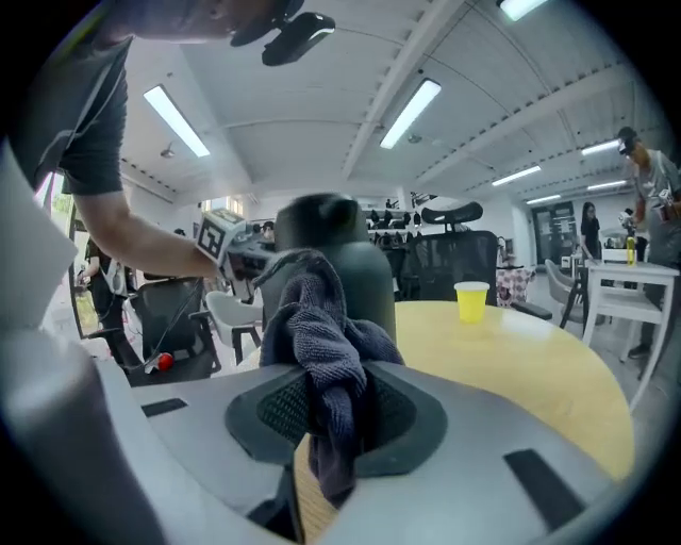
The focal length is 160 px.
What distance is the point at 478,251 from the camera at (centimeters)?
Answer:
75.2cm
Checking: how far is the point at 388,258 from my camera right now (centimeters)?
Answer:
176.1cm
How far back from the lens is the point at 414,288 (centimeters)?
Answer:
187.1cm
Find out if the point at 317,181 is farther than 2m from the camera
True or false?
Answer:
True
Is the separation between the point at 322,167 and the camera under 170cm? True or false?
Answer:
False
